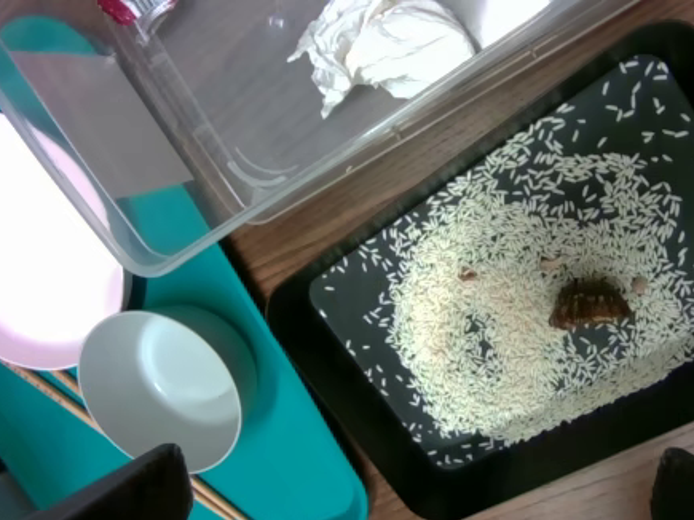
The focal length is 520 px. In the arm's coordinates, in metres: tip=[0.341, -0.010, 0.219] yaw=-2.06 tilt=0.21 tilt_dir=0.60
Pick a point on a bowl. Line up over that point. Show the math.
Bowl: pixel (165, 359)
Going straight down, the gripper lands at: (493, 224)
Error right in the picture ~ -0.236 m
Error up in the picture ~ -0.111 m
Picture right, in the arm's axes = (cos(yaw), sin(yaw)) = (cos(-2.06), sin(-2.06)) = (-0.470, -0.883)
Picture up, in the arm's axes = (-sin(yaw), cos(yaw)) = (0.883, -0.470)
Move = error right * picture right + error up * picture up = -0.236 * (-0.470, -0.883) + (-0.111) * (0.883, -0.470) = (0.013, 0.261) m
Target = tip + move = (0.341, -0.010) + (0.013, 0.261) = (0.354, 0.251) m
Length of the move = sqrt(0.013**2 + 0.261**2) = 0.261 m
Lined up to begin with (within 0.02 m)? 0.261 >= 0.02, so no
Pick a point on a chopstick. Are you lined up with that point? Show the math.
Chopstick: pixel (205, 495)
Going straight down, the gripper lands at: (493, 224)
Error right in the picture ~ -0.220 m
Error up in the picture ~ -0.231 m
Picture right, in the arm's axes = (cos(yaw), sin(yaw)) = (cos(-2.06), sin(-2.06)) = (-0.470, -0.883)
Picture up, in the arm's axes = (-sin(yaw), cos(yaw)) = (0.883, -0.470)
Move = error right * picture right + error up * picture up = -0.220 * (-0.470, -0.883) + (-0.231) * (0.883, -0.470) = (-0.101, 0.303) m
Target = tip + move = (0.341, -0.010) + (-0.101, 0.303) = (0.240, 0.293) m
Length of the move = sqrt((-0.101)**2 + 0.303**2) = 0.319 m
Lined up (within 0.02 m)? 0.319 >= 0.02, so no
